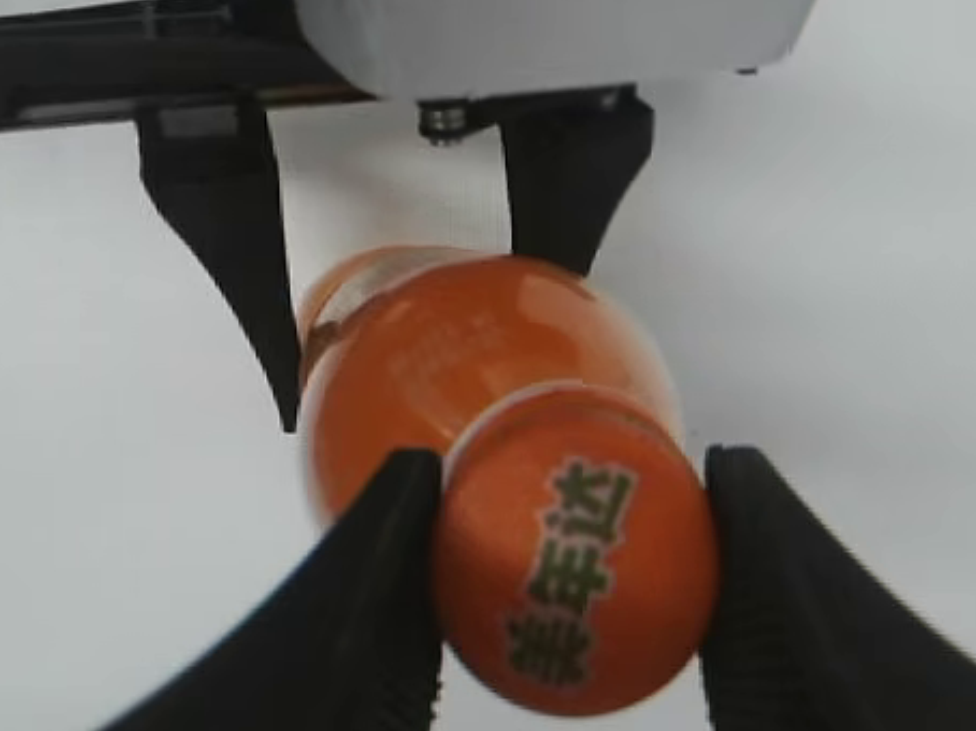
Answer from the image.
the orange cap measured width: 2.7 cm
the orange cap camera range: 9.4 cm
